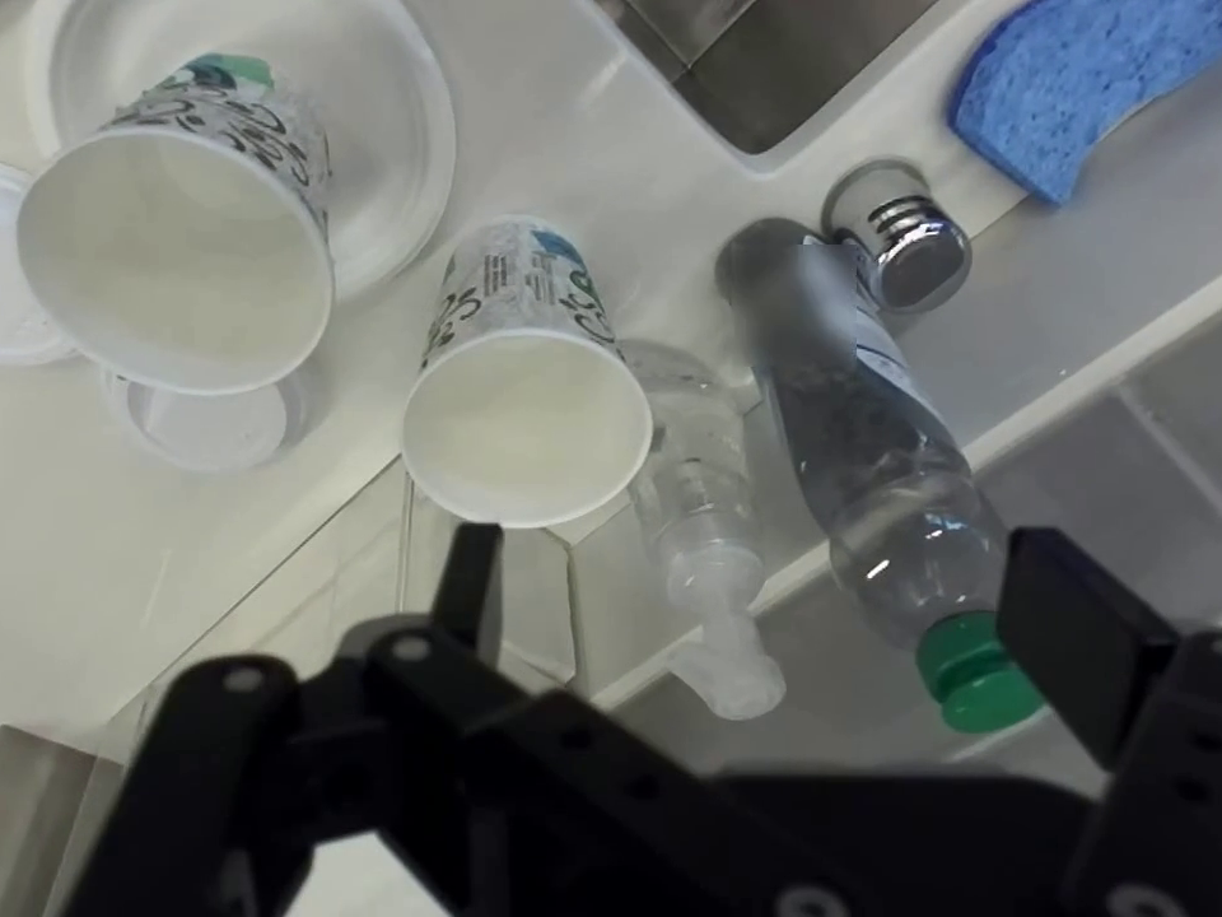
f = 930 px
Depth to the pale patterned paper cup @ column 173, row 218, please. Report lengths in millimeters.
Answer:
338 mm
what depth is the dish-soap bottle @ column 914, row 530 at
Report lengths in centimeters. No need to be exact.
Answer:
28 cm
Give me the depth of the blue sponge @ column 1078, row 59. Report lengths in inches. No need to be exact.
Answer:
14 in
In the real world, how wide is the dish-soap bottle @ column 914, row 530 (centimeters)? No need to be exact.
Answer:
5 cm
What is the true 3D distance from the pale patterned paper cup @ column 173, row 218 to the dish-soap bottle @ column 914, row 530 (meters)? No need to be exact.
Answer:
0.28 m
